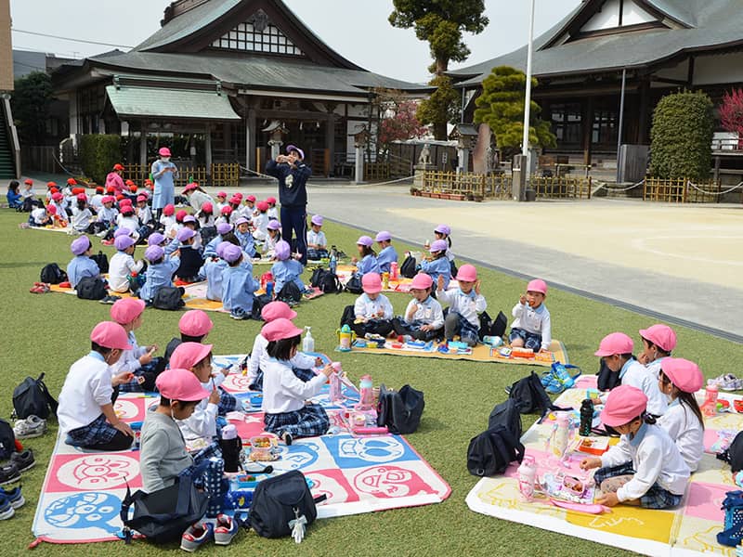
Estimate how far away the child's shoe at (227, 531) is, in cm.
394.5
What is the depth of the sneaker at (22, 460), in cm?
470.7
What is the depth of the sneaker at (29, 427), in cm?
525.0
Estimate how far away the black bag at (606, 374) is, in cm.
638.7
